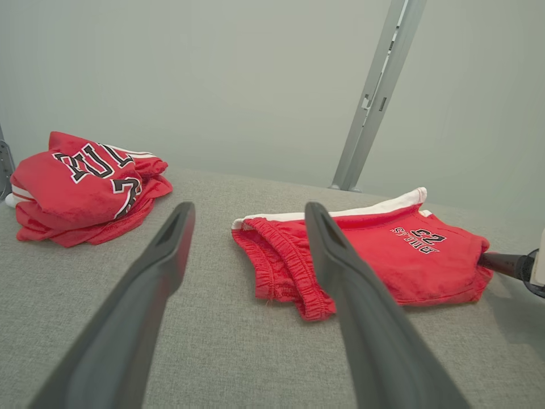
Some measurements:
Operator: Figure out whether the spot at pixel x=340, y=393 or the spot at pixel x=443, y=100 is nearer the camera.
Robot: the spot at pixel x=340, y=393
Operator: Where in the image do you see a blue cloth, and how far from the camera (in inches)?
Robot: There isn't a blue cloth in this view.
Operator: Estimate the distance between the camera and the spot at pixel x=344, y=150. (Unit: inches)
Robot: around 32 inches
